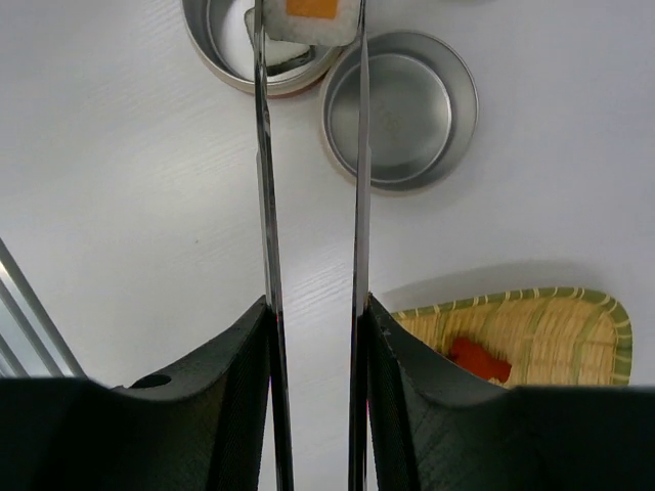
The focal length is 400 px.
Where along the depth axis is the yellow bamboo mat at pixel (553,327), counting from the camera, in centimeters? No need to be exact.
I'd say 36cm.
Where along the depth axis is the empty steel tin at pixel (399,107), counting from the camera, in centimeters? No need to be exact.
I'd say 32cm.
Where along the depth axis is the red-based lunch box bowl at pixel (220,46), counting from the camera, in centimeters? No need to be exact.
I'd say 31cm.
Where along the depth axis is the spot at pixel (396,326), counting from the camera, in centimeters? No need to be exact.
I'd say 11cm.
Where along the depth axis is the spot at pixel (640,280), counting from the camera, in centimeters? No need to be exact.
I'd say 36cm.
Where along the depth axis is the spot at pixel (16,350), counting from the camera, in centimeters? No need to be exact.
I'd say 37cm.
